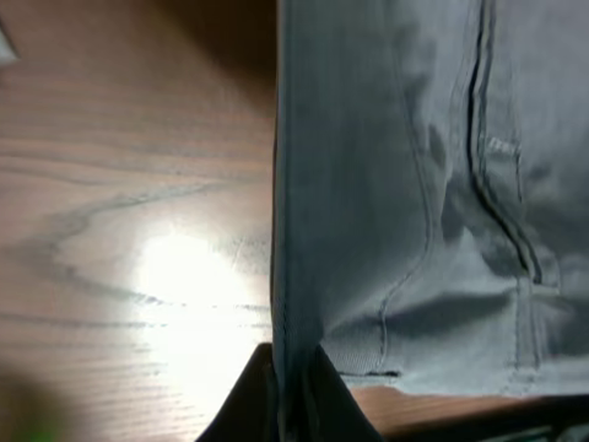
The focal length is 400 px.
3D distance between the spot at pixel x=242, y=173 and the spot at pixel x=109, y=20 (mm): 92
the spot at pixel x=242, y=173 distance to camera (mm): 213
point-to-point distance the spot at pixel x=37, y=346–the spot at pixel x=244, y=22 (mm): 200
nearest to cam (the spot at pixel x=176, y=248|the spot at pixel x=109, y=20): spot at pixel x=109, y=20
depth at the spot at pixel x=48, y=382 (mm): 218
